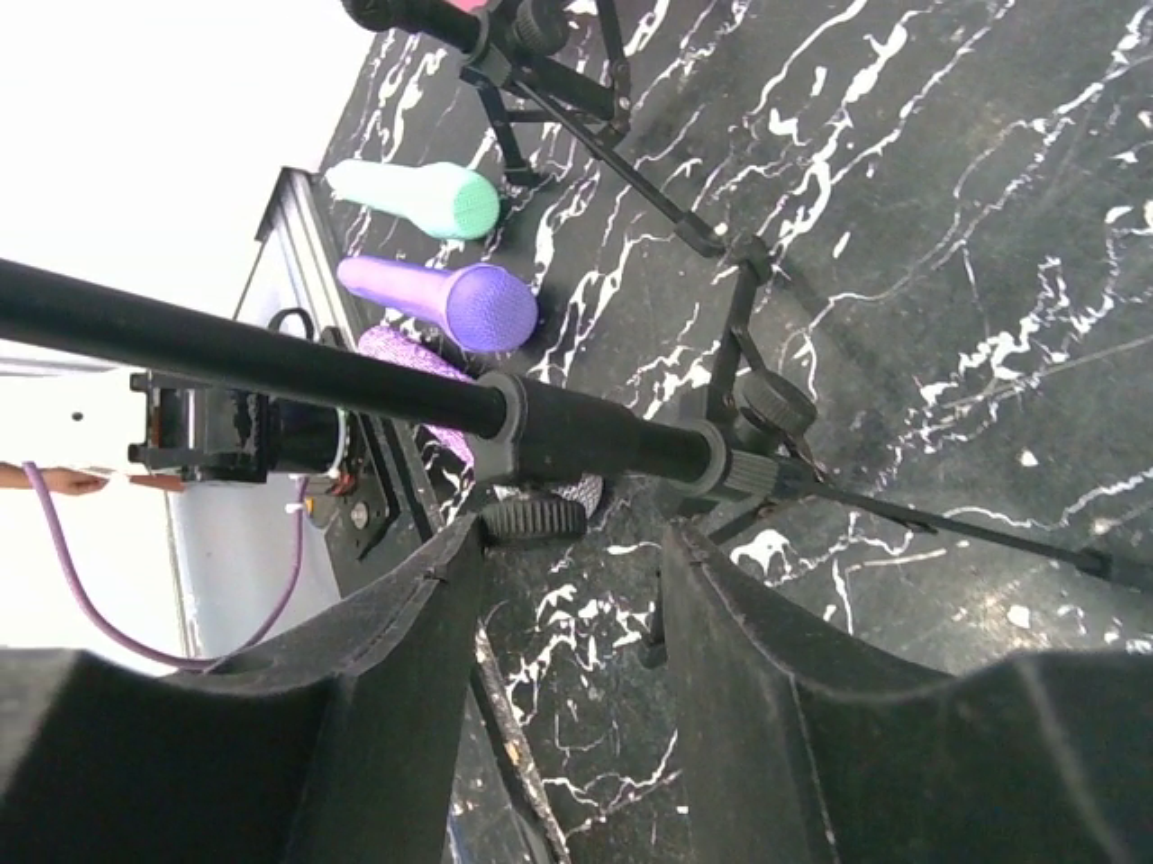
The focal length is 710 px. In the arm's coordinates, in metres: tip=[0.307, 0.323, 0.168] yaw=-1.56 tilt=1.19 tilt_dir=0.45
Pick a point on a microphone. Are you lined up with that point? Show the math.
Microphone: at (487, 310)
Spot straight below the gripper: (570, 533)
Offset right in the picture ≈ -0.187 m
Offset up in the picture ≈ 0.119 m
Picture right, in the arm's axes = (cos(yaw), sin(yaw)) = (cos(-1.56), sin(-1.56)) = (0.011, -1.000)
Picture up, in the arm's axes = (-sin(yaw), cos(yaw)) = (1.000, 0.011)
Move = offset right × picture right + offset up × picture up = -0.187 × (0.011, -1.000) + 0.119 × (1.000, 0.011) = (0.117, 0.188) m
Goal = tip + move = (0.307, 0.323) + (0.117, 0.188) = (0.424, 0.511) m
Distance to move = √(0.117² + 0.188²) = 0.221 m
Lined up (within 0.02 m)? 0.221 ≥ 0.02, so no
